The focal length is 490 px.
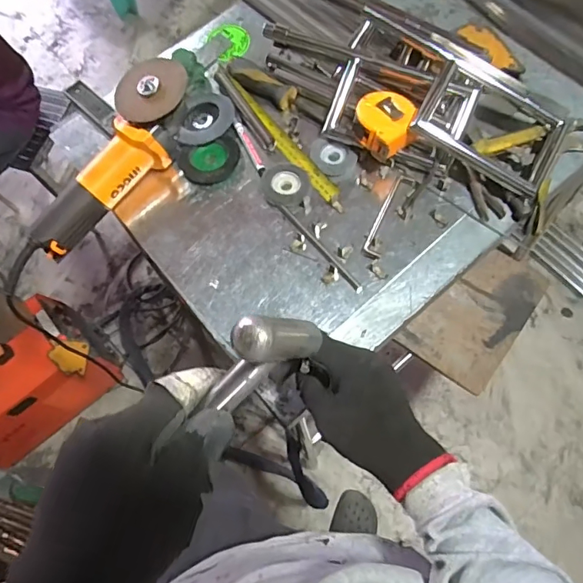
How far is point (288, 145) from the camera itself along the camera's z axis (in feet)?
2.226

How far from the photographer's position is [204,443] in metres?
0.278

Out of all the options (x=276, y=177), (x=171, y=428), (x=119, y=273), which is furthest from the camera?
(x=119, y=273)

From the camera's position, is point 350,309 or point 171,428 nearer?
point 171,428

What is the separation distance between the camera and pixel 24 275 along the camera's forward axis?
163.9cm

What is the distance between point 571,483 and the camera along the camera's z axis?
1312 millimetres

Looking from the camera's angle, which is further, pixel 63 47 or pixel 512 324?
pixel 63 47

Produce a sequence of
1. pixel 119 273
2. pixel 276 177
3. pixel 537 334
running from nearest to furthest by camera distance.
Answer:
1. pixel 276 177
2. pixel 537 334
3. pixel 119 273

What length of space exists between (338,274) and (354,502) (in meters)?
0.904

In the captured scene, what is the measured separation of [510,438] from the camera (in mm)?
1373

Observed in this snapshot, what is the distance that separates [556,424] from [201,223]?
121.9 centimetres

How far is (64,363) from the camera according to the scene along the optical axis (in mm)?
1154

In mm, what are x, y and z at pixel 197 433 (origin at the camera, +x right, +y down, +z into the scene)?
(-54, 81, 277)

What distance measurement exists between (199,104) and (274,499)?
1072 millimetres

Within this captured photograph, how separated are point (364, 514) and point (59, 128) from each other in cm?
112.2

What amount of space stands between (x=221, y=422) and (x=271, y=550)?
0.850 feet

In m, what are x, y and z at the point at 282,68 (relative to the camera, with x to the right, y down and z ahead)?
(-0.013, -0.329, 0.718)

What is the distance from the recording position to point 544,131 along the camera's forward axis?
0.620 m

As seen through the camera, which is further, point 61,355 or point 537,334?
point 537,334

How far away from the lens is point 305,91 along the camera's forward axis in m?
0.718

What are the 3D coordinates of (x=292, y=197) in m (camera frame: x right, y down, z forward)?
(0.002, -0.125, 0.645)

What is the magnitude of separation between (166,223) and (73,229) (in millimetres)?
116

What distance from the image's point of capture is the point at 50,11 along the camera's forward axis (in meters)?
2.192
